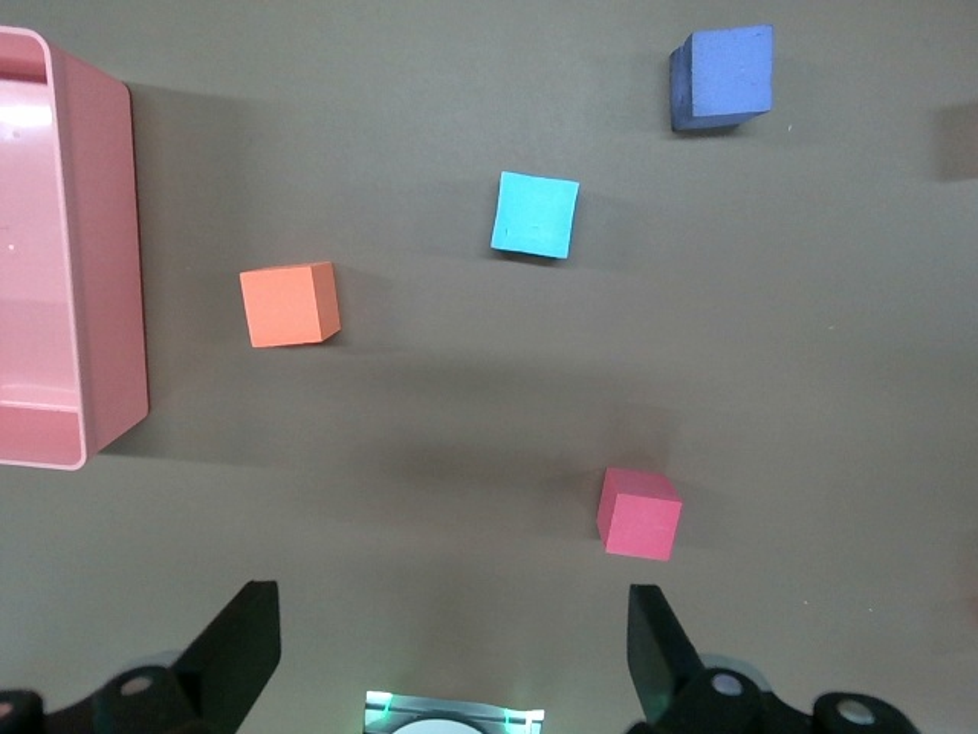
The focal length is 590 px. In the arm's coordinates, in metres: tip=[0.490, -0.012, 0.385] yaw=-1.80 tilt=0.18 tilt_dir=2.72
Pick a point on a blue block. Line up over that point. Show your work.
Blue block: at (722, 72)
Where the gripper would land: (496, 327)
Offset right in the image ≈ 0.171 m
Offset up in the image ≈ 0.199 m
Image right, in the arm's axes = (cos(yaw), sin(yaw)) = (cos(-1.80), sin(-1.80)) = (-0.227, -0.974)
Image up, in the arm's axes = (-sin(yaw), cos(yaw)) = (0.974, -0.227)
Move = offset right × image right + offset up × image up = 0.171 × (-0.227, -0.974) + 0.199 × (0.974, -0.227) = (0.155, -0.212) m
Target = tip + move = (0.490, -0.012) + (0.155, -0.212) = (0.645, -0.224) m
Distance to move = √(0.155² + (-0.212)²) = 0.263 m
Lined up before moving (within 0.02 m)? 0.263 ≥ 0.02, so no
